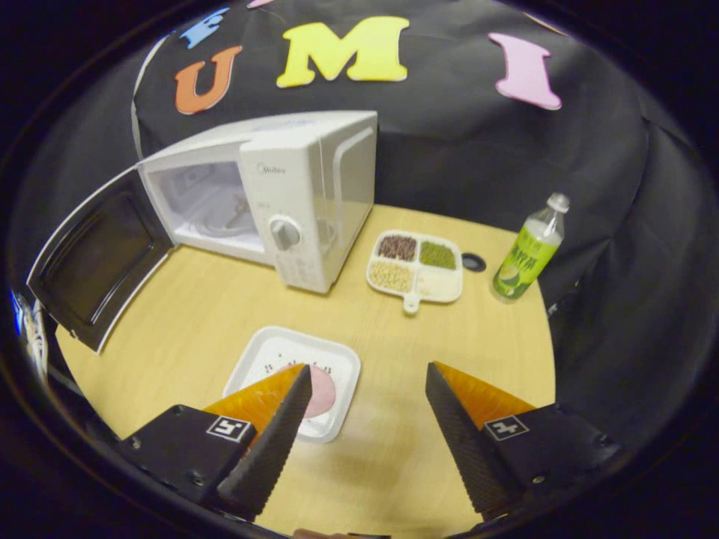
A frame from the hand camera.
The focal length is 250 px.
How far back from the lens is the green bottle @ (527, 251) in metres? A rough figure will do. The green bottle @ (527, 251) sits about 0.27 m away.
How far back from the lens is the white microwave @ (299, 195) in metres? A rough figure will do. The white microwave @ (299, 195) sits about 0.22 m away.
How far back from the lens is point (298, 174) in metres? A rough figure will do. Point (298, 174) sits about 0.20 m away.
